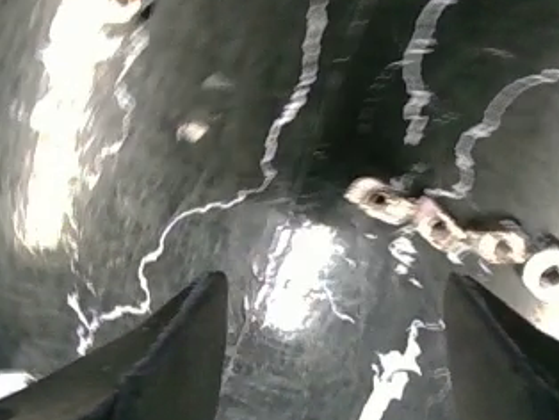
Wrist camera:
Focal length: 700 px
Along the camera's viewing axis, pixel (x=107, y=214) is 7 inches out.
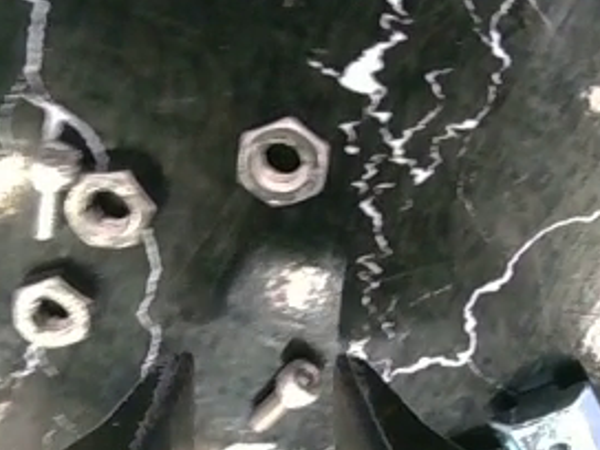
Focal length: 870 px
Along the camera's viewing axis, pixel (x=239, y=290) is 6 inches out.
